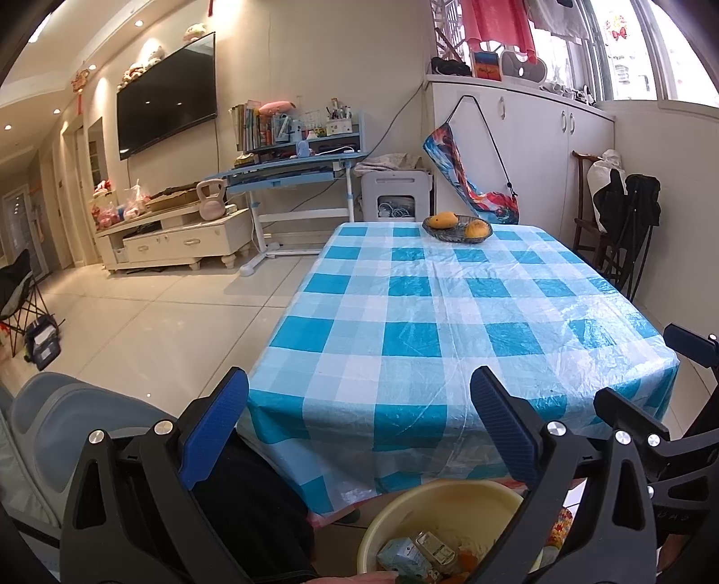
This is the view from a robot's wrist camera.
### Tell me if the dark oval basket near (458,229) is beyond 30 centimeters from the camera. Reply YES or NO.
YES

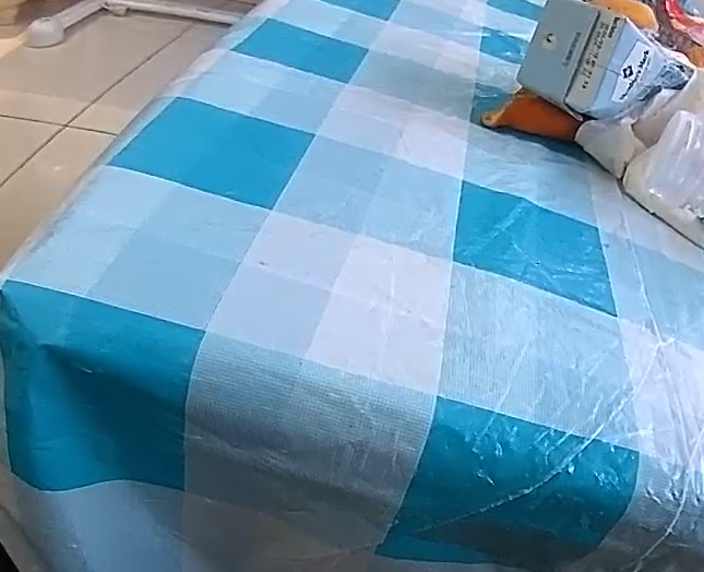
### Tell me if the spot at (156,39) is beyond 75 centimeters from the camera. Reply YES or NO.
YES

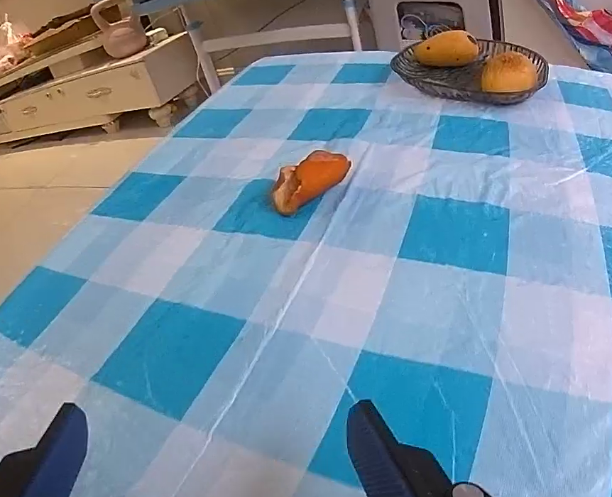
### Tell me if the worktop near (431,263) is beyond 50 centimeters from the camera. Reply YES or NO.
NO

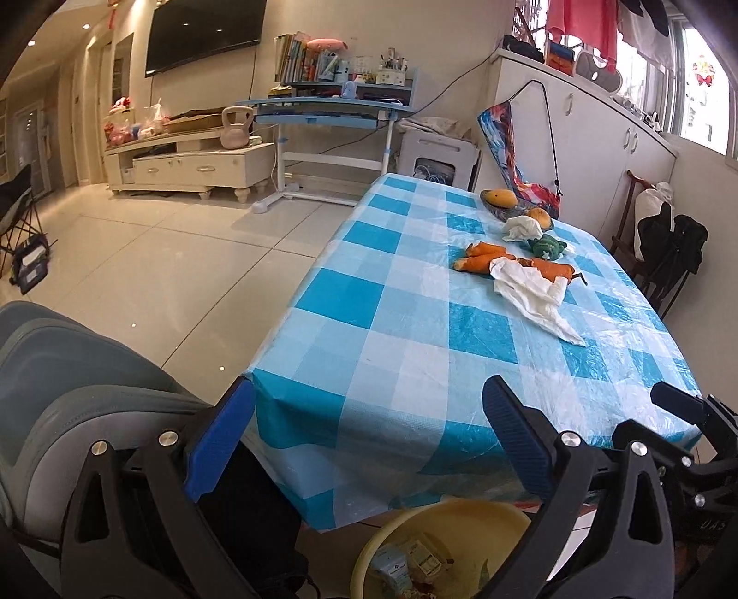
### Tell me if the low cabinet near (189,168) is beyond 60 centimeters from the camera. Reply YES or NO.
YES

